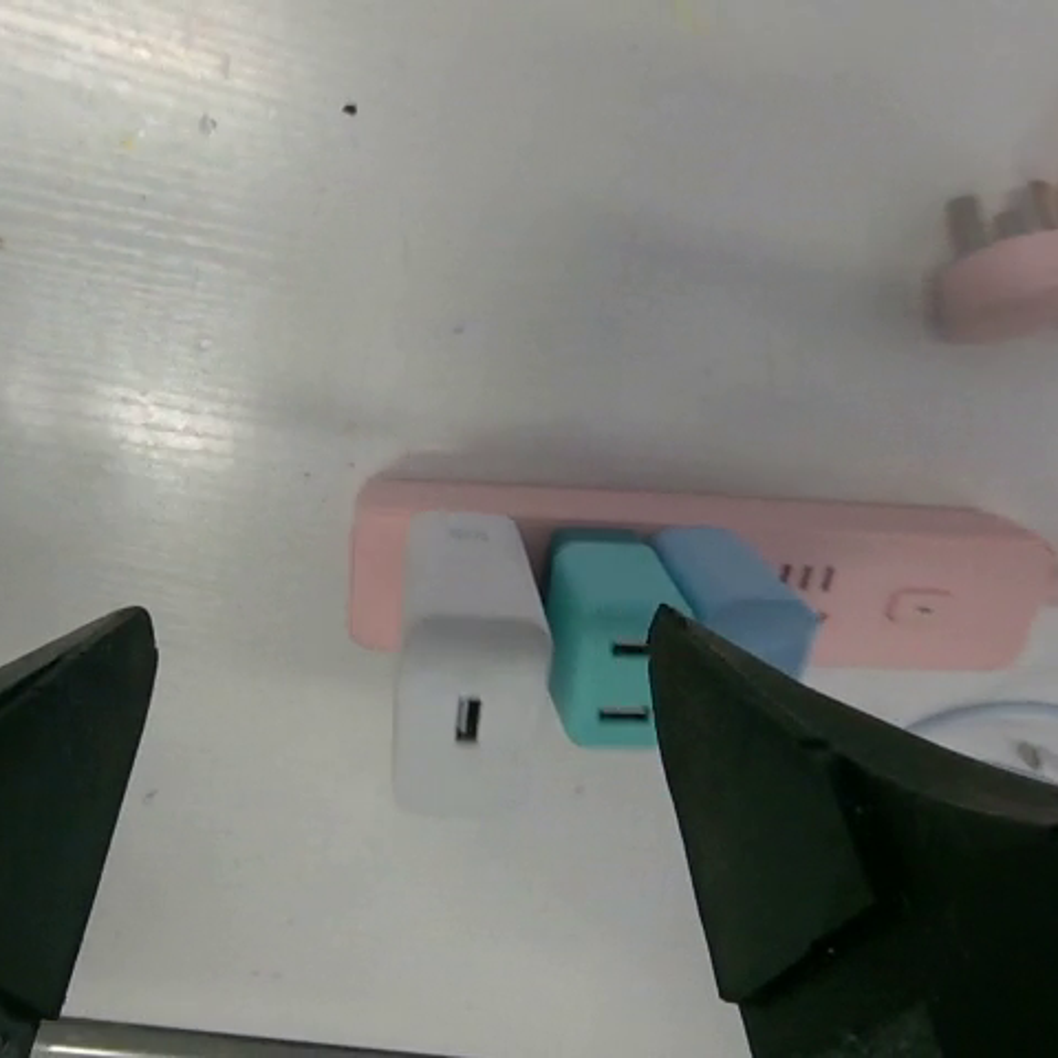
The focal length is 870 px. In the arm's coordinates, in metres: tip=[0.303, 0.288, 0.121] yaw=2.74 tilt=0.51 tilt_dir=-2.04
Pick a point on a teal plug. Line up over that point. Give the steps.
Teal plug: at (609, 585)
Spot straight below the gripper: (399, 456)
Error right in the image ≈ 0.050 m
Error up in the image ≈ -0.018 m
Image right, in the arm's axes = (cos(yaw), sin(yaw)) = (cos(2.74), sin(2.74)) = (-0.920, 0.391)
Image up, in the arm's axes = (-sin(yaw), cos(yaw)) = (-0.391, -0.920)
Move = error right · image right + error up · image up = 0.050 · (-0.920, 0.391) + (-0.018) · (-0.391, -0.920) = (-0.039, 0.036) m
Target = tip + move = (0.303, 0.288) + (-0.039, 0.036) = (0.264, 0.324) m
Distance to move = √((-0.039)² + 0.036²) = 0.053 m
Lined up to begin with (within 0.02 m)? 0.053 ≥ 0.02, so no
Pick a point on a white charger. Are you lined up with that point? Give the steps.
White charger: at (477, 649)
Spot straight below the gripper: (399, 456)
Error right in the image ≈ 0.016 m
Error up in the image ≈ -0.018 m
Image right, in the arm's axes = (cos(yaw), sin(yaw)) = (cos(2.74), sin(2.74)) = (-0.920, 0.391)
Image up, in the arm's axes = (-sin(yaw), cos(yaw)) = (-0.391, -0.920)
Move = error right · image right + error up · image up = 0.016 · (-0.920, 0.391) + (-0.018) · (-0.391, -0.920) = (-0.008, 0.023) m
Target = tip + move = (0.303, 0.288) + (-0.008, 0.023) = (0.295, 0.311) m
Distance to move = √((-0.008)² + 0.023²) = 0.024 m
Lined up (within 0.02 m)? 0.024 ≥ 0.02, so no
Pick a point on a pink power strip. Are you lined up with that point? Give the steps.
Pink power strip: at (918, 585)
Spot straight below the gripper: (399, 456)
Error right in the image ≈ 0.146 m
Error up in the image ≈ -0.034 m
Image right, in the arm's axes = (cos(yaw), sin(yaw)) = (cos(2.74), sin(2.74)) = (-0.920, 0.391)
Image up, in the arm's axes = (-sin(yaw), cos(yaw)) = (-0.391, -0.920)
Move = error right · image right + error up · image up = 0.146 · (-0.920, 0.391) + (-0.034) · (-0.391, -0.920) = (-0.121, 0.088) m
Target = tip + move = (0.303, 0.288) + (-0.121, 0.088) = (0.182, 0.376) m
Distance to move = √((-0.121)² + 0.088²) = 0.150 m
Lined up (within 0.02 m)? 0.150 ≥ 0.02, so no
